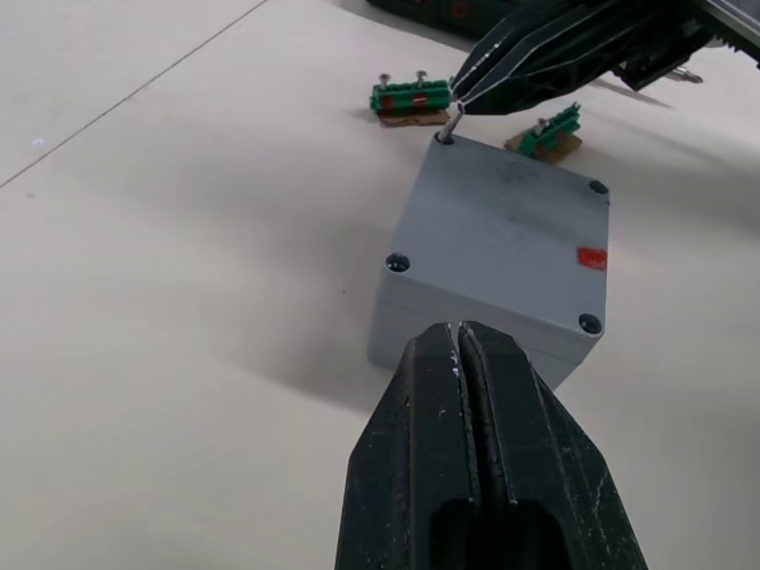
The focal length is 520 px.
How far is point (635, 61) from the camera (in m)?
0.192
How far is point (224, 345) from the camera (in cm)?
19.4
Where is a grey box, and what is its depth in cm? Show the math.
Pixel: (501, 240)
Edge pixels: (393, 245), (604, 285)
Apparent size = sqrt((604 - 393)**2 + (285 - 245)**2) = 215 px
Physical size ~ 6.8 cm
Depth = focal length * physical size / apparent size = 520 * 6.8 / 215 = 16.4 cm
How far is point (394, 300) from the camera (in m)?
0.159
